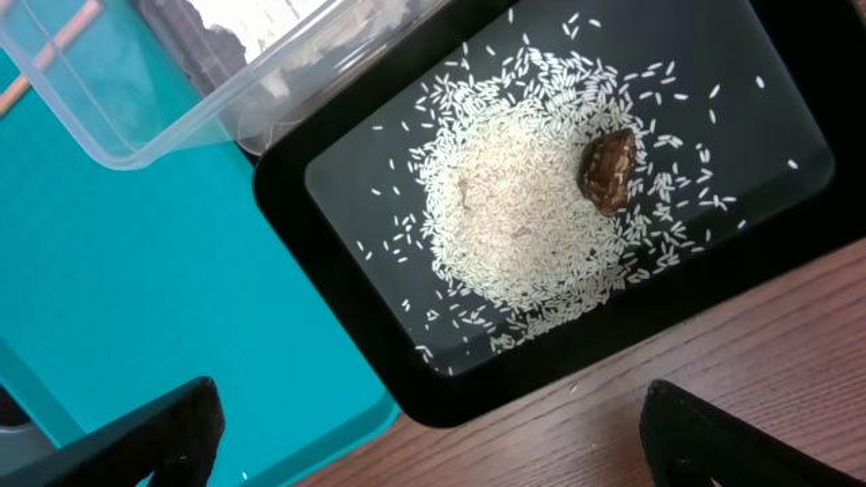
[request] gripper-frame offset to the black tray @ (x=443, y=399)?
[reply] Right by 8 millimeters, down by 133 millimeters and forward by 138 millimeters
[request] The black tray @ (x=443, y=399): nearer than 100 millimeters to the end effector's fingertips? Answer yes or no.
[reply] No
